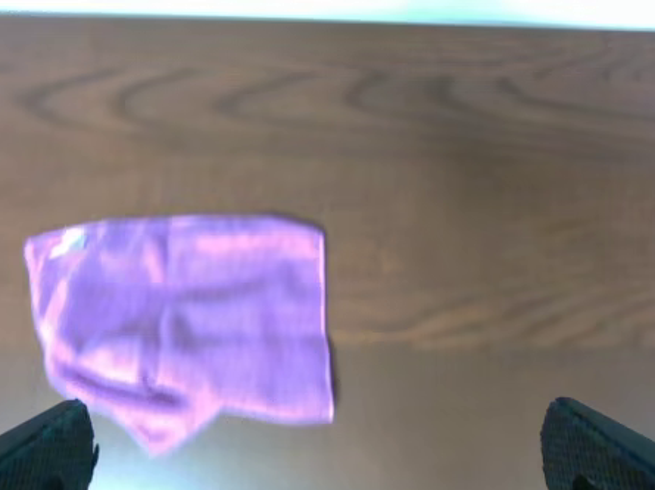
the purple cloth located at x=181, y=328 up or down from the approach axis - Down
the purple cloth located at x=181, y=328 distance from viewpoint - 42.4 centimetres
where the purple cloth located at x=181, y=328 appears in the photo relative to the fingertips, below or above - Above
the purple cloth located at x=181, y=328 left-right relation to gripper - Left
